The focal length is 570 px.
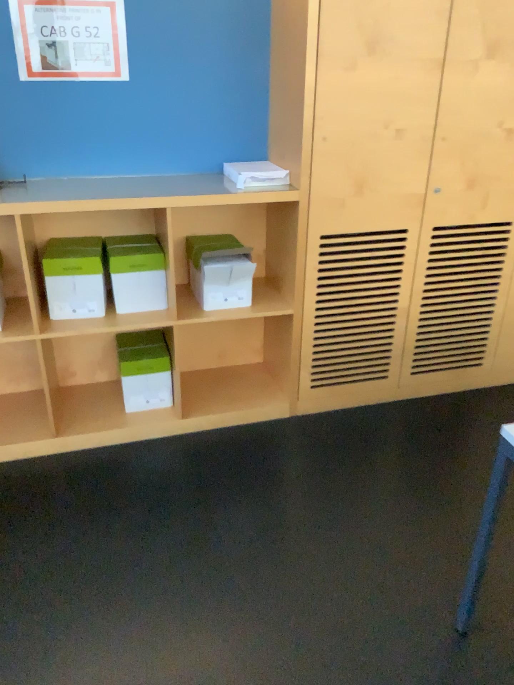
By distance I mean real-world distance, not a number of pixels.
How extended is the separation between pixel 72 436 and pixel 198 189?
47.5 inches

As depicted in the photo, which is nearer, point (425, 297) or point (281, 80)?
point (281, 80)

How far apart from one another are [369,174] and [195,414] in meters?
1.31

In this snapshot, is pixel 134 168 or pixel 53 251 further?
pixel 134 168

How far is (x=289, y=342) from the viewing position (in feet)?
8.83

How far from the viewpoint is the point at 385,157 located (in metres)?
2.36

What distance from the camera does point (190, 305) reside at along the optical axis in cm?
264

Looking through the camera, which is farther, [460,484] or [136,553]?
[460,484]

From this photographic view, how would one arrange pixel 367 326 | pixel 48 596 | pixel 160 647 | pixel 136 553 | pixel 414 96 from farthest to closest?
pixel 367 326, pixel 414 96, pixel 136 553, pixel 48 596, pixel 160 647

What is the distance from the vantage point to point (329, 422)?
2.71 metres

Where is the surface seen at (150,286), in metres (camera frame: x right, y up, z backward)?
(-0.45, 0.21, -2.44)

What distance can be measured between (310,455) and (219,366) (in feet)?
2.53

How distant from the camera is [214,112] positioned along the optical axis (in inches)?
99.0

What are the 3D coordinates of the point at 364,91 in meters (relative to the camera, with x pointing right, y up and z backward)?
(0.42, 0.94, -2.22)

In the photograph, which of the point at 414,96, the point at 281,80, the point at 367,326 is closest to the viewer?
the point at 414,96

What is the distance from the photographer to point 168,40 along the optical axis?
2348 millimetres

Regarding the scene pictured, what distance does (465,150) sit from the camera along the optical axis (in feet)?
8.02

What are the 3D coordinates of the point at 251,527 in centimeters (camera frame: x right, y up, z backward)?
(-2, -70, -209)

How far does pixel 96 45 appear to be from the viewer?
2.28 m

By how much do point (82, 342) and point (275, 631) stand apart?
166 cm

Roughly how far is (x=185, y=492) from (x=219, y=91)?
1.69 metres

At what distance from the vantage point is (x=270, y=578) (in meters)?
1.88

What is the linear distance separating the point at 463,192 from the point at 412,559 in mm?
1550
